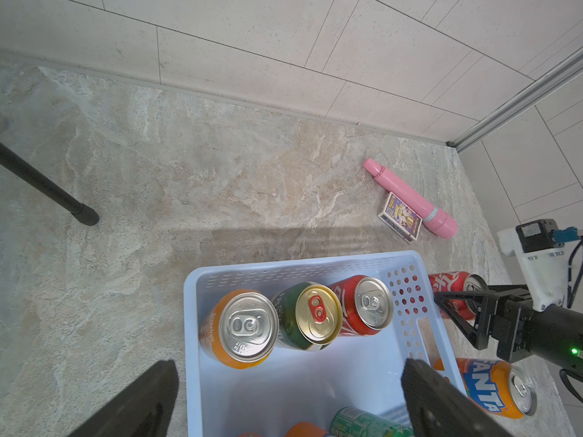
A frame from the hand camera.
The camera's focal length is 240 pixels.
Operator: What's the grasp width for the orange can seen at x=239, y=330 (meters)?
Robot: 0.060
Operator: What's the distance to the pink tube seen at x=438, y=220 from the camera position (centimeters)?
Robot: 49.0
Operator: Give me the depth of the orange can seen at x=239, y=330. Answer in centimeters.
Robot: 20.5
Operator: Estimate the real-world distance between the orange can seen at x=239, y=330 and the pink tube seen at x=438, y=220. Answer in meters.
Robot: 0.453
